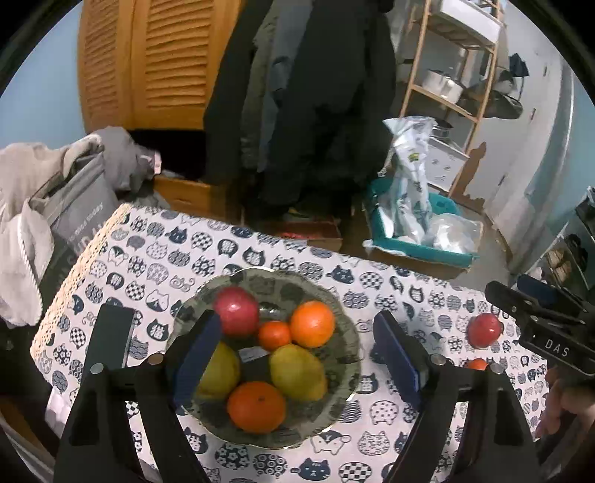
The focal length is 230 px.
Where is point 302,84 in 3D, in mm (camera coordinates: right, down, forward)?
(13, -338, 376)

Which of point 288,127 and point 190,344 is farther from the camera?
point 288,127

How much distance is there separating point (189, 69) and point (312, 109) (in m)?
0.400

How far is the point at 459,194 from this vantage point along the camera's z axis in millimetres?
1465

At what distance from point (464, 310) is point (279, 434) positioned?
40.7 centimetres

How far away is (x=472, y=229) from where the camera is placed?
1.615 feet

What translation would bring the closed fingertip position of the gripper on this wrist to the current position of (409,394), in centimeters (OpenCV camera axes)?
(4.2, 1.8, -6.7)

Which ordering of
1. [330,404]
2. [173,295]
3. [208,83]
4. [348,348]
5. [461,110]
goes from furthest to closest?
[461,110]
[208,83]
[173,295]
[348,348]
[330,404]

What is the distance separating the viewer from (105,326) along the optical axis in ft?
0.814

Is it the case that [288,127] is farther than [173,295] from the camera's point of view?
Yes

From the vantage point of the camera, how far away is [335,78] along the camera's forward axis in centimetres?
37.3

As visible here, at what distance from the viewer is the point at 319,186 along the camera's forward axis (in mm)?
638

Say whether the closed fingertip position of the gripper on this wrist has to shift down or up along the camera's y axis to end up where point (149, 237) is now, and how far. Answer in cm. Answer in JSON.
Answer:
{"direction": "up", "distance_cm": 5.9}

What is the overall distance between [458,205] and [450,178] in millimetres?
1147

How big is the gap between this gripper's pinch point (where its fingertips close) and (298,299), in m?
0.227

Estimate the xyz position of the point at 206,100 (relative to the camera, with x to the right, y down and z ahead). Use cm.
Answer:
(-25.1, -42.3, 50.4)

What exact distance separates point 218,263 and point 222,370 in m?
0.196

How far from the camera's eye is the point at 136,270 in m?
0.334

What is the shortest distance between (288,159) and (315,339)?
1.266 ft

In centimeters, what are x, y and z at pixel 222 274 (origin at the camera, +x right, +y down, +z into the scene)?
(-12.1, 3.8, 36.2)

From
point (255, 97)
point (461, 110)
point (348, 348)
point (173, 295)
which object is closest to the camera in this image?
point (348, 348)

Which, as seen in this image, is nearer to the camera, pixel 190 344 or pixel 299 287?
pixel 190 344

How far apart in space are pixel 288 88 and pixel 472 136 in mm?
653

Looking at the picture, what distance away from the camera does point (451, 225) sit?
0.534m

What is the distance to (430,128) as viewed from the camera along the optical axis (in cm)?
49.4

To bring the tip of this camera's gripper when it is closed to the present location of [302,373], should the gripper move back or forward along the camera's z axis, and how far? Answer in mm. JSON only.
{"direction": "forward", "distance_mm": 99}

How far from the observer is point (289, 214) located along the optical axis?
86.0 cm
